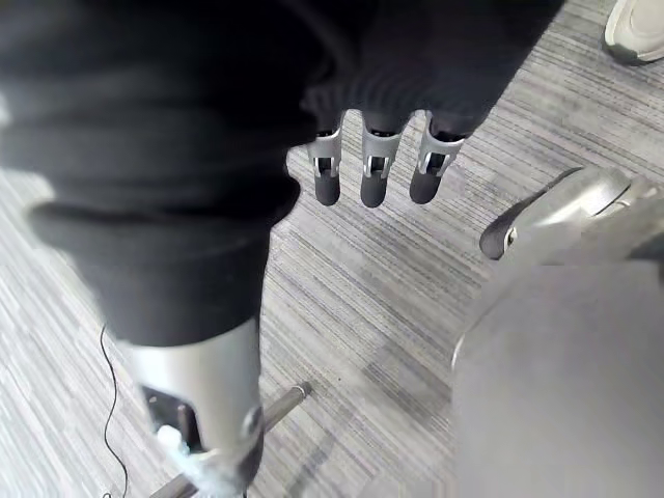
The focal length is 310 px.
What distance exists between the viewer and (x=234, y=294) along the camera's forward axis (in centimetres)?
6.7

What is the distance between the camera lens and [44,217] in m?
0.052

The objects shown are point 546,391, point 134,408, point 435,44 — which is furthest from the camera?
point 134,408

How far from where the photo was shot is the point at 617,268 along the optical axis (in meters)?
0.131

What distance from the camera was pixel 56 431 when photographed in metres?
1.074

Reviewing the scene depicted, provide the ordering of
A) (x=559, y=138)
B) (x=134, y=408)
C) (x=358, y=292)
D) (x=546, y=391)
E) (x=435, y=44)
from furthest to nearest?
(x=134, y=408) > (x=358, y=292) > (x=559, y=138) > (x=546, y=391) > (x=435, y=44)

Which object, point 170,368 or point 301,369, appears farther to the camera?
point 301,369

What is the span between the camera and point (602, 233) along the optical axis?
15.7 centimetres

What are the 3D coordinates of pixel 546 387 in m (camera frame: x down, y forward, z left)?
(0.052, 0.127, -0.091)

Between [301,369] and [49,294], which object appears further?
[49,294]

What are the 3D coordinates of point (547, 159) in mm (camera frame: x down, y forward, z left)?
(-161, 505, -359)

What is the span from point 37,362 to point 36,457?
0.368 meters

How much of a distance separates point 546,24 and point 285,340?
0.710m

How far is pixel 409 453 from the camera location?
0.610 m

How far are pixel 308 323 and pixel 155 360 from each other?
638 mm

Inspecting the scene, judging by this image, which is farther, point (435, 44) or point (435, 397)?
point (435, 397)

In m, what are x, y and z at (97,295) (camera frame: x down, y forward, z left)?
(0.007, 0.061, 0.044)

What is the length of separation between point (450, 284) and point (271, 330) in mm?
409

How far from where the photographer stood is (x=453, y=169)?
560 millimetres

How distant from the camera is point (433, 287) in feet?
1.912

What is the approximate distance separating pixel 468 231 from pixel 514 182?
0.106 meters

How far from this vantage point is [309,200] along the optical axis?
681 mm

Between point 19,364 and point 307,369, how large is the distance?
1217 mm
